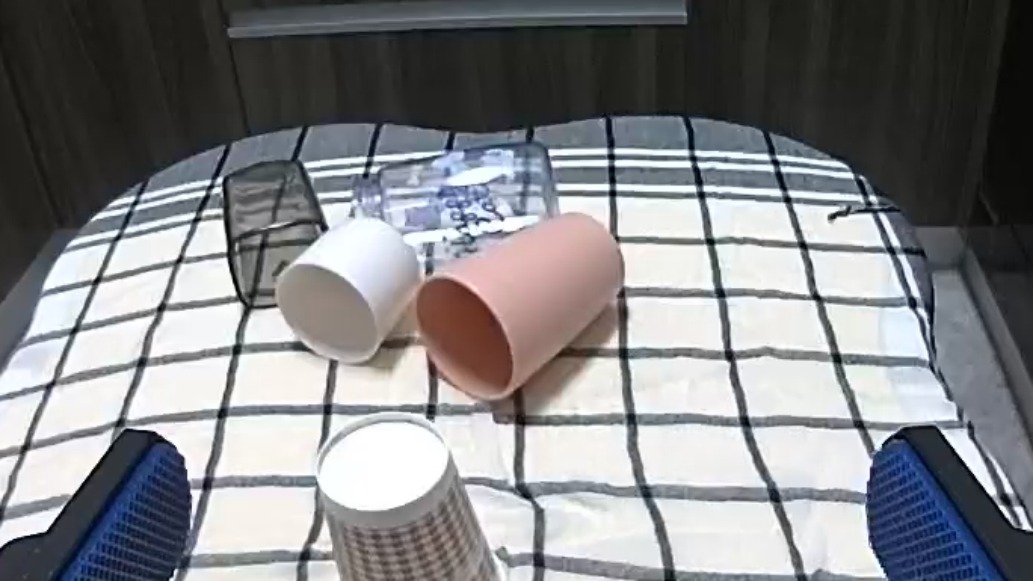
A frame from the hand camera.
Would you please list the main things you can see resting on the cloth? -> Pink cup, white cup, checked paper cup, dark see-through container, clear patterned container
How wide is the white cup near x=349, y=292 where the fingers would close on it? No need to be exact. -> The white cup near x=349, y=292 is approximately 3 in in width.
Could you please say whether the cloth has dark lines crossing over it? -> Yes, the cloth has a pattern of dark crossing lines.
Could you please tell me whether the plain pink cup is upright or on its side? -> On its side
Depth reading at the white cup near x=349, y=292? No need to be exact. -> Seen from the camera, the white cup near x=349, y=292 lies at a depth of 19 in.
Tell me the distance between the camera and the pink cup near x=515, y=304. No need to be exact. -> In camera coordinates, the pink cup near x=515, y=304 has a depth of 18 in.
